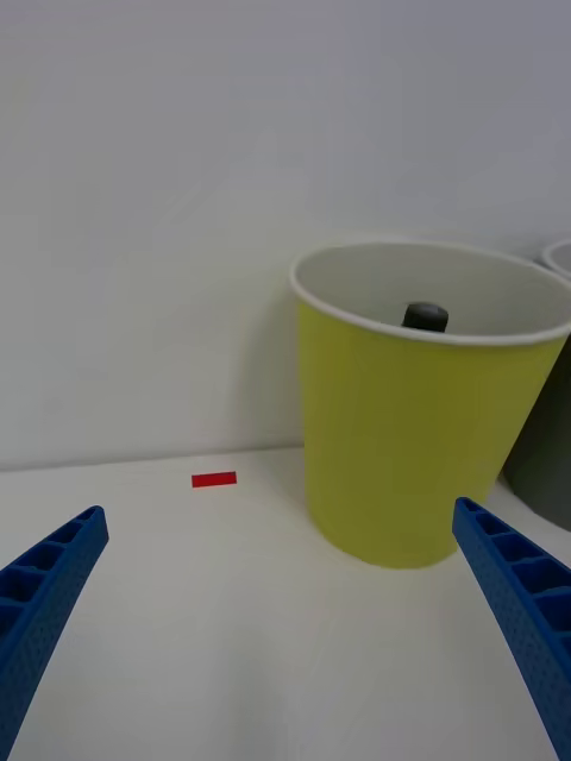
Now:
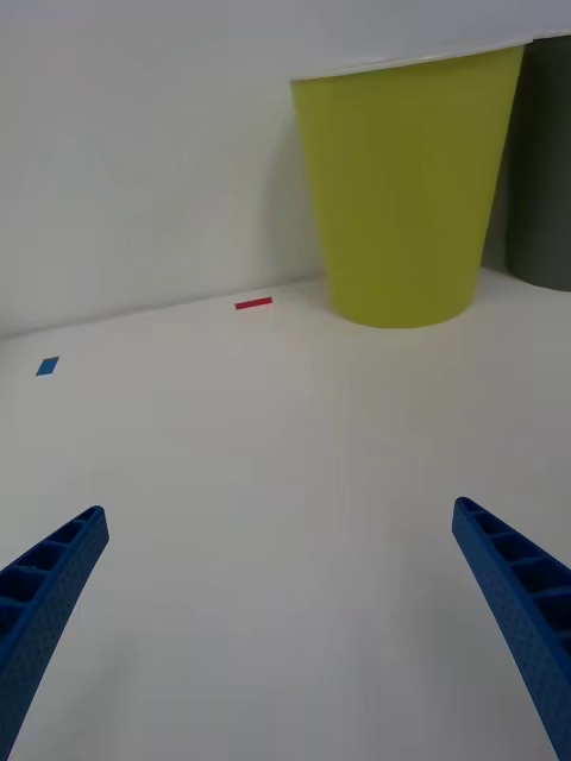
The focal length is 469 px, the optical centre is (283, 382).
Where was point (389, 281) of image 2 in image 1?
[382, 523]
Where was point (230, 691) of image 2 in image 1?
out of view
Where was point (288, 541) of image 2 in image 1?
out of view
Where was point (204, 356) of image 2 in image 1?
[141, 576]
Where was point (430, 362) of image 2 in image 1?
[422, 645]
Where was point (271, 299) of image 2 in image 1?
[235, 475]
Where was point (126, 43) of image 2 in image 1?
[95, 187]
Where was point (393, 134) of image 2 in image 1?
[419, 398]
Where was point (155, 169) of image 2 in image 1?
[111, 323]
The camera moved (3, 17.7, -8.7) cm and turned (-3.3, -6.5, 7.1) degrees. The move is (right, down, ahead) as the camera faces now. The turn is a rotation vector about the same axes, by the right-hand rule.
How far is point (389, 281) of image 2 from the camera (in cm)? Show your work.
In image 1: (382, 523)
Lens distortion: small
Without the rotation = (382, 523) rotated by (3.3, 6.5, -7.1) degrees = (453, 481)
Parallax in y = 481 − 281 = 200 px
Pixels from centre = 481 − 382 = 99 px
Depth = (focal length × move down − pixels from centre × move ahead) / parallax = (469 × 17.7 − 99 × (-8.7)) / 200 = (8301.3 − (-861.3)) / 200 = 9162.6 / 200 = 45.8 cm
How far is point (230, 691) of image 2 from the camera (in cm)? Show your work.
In image 1: out of view, so can't triangulate
Estimated depth ≈ 22.0 cm
